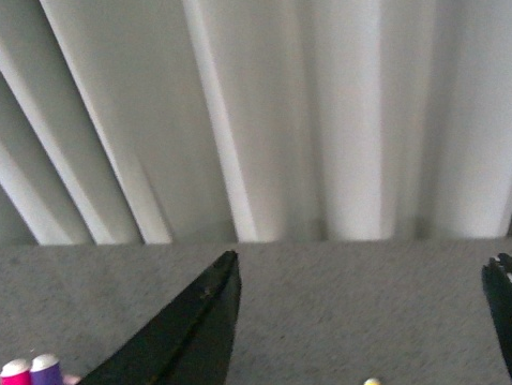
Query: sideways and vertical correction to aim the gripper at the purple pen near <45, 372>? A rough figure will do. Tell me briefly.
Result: Shift 18 cm left and 18 cm down.
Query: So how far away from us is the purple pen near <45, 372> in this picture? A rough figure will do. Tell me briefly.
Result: 27 cm from the camera.
